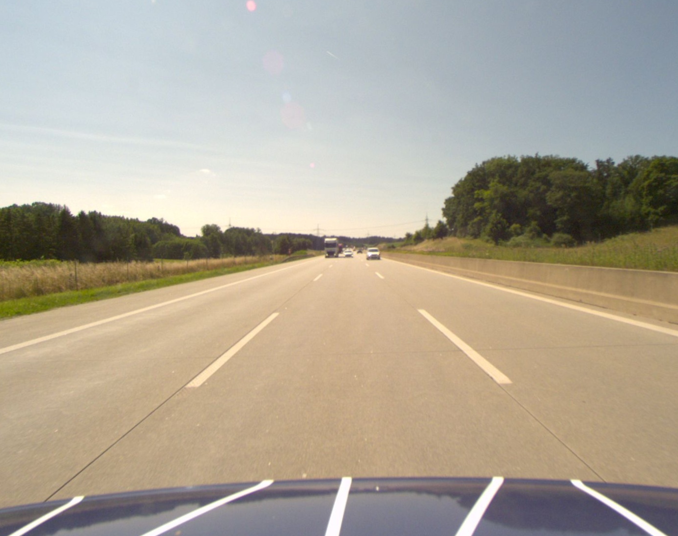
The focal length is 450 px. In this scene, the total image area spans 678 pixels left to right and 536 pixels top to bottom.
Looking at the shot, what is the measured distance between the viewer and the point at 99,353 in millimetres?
7788

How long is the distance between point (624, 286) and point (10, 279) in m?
23.1

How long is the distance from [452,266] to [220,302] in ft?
51.0

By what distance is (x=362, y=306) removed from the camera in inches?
507

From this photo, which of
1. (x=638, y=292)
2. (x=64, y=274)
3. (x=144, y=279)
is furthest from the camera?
(x=144, y=279)

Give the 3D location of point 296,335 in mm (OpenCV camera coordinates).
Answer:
(-825, 1304, 8855)

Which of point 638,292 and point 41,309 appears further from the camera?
point 41,309

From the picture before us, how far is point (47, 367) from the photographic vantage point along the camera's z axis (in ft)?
23.0

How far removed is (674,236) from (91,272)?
54425mm

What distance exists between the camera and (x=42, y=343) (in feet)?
29.4

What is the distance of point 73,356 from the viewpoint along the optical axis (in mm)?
7710

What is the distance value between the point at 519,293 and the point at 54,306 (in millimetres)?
15882

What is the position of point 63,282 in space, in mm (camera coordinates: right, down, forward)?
(-12615, 667, 20784)

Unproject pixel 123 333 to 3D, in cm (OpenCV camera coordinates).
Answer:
(-460, 138, 974)

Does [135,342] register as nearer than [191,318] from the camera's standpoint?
Yes

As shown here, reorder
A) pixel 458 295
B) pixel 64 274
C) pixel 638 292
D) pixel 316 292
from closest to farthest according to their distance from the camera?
1. pixel 638 292
2. pixel 458 295
3. pixel 316 292
4. pixel 64 274

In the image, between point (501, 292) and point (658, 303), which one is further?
point (501, 292)

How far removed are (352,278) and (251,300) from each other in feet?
33.5

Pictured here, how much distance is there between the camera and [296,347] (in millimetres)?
7740

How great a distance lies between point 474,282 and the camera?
1942 centimetres

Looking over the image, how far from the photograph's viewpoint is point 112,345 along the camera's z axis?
27.7 feet

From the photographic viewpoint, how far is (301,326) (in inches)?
387

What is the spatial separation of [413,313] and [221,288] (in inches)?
468
